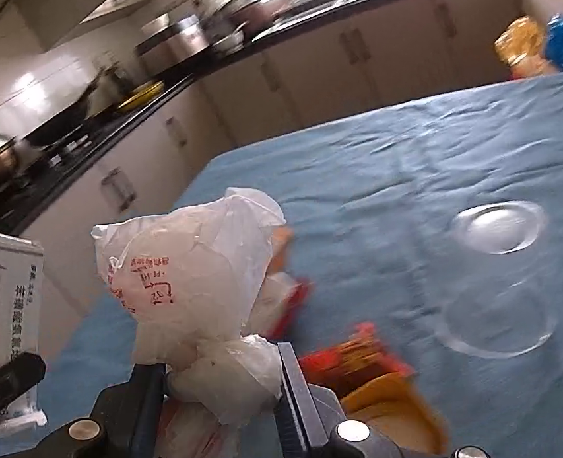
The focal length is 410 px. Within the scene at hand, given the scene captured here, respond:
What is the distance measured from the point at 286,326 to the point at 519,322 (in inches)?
6.81

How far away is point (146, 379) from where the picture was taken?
3.55 inches

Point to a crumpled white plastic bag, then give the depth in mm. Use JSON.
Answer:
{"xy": [187, 273], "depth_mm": 99}

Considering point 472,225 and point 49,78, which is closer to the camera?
point 472,225

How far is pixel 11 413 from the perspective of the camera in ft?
0.552

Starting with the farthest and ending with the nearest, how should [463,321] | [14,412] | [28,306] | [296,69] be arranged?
[296,69] > [463,321] > [28,306] > [14,412]

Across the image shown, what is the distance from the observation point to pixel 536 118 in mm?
387

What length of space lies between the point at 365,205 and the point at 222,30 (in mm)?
1858

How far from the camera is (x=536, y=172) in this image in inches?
12.59

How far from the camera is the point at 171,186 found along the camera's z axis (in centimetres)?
149.9

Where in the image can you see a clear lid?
(497, 227)

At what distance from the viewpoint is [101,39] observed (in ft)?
6.350

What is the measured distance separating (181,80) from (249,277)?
5.681ft

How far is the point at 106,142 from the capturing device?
1.235 meters

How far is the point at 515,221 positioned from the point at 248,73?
1580mm

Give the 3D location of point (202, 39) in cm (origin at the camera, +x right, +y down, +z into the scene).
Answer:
(-34.6, -90.6, 175.0)

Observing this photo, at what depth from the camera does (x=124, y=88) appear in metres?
1.836

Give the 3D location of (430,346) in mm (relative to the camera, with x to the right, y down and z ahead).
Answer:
(97, 72, 238)

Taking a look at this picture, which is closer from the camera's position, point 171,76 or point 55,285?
point 55,285
